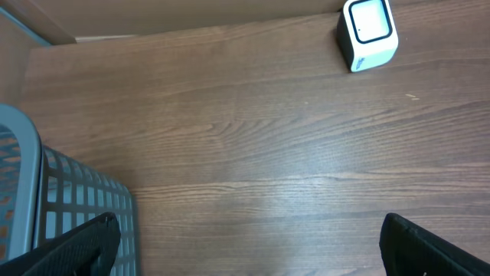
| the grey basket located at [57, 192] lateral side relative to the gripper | left |
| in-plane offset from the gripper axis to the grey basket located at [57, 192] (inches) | 8.2 to the left, 3.9 down |
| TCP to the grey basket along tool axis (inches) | 5.7 |
